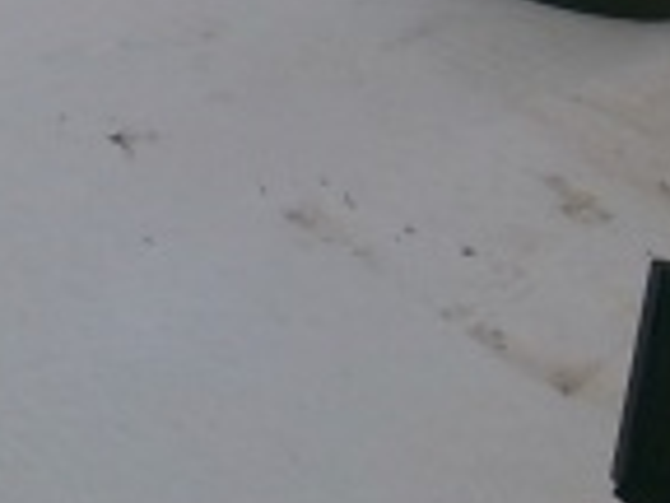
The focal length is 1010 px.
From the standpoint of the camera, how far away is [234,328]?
198mm

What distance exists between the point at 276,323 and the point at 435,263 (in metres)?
0.047

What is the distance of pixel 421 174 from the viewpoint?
0.268 meters

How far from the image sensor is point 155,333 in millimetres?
191

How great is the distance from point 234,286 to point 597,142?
5.43 inches

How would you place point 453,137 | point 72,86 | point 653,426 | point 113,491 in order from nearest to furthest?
point 653,426, point 113,491, point 72,86, point 453,137

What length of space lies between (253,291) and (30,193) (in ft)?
0.188

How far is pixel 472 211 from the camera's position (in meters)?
0.258

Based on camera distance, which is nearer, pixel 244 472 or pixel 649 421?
pixel 649 421

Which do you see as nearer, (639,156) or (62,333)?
(62,333)

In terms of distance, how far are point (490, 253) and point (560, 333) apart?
2.8 centimetres

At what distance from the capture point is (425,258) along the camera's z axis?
0.774 feet

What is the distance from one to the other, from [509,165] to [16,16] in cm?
15.1

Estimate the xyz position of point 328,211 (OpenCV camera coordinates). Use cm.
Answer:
(-0.3, -0.9, 24.3)

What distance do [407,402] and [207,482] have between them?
0.149 ft

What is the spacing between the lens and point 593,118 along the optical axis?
0.320 metres

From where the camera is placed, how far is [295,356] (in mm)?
195

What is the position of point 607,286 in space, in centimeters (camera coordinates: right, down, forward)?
(5.9, 0.8, 24.3)

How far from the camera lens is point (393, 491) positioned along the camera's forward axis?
0.565ft

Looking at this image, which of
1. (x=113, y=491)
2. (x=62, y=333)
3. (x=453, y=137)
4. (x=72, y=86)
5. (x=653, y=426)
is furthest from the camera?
(x=453, y=137)

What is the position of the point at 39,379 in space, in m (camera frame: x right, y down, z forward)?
(-0.052, 0.023, 0.173)

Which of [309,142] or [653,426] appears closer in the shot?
[653,426]

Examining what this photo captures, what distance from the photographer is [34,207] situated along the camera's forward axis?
8.55 inches
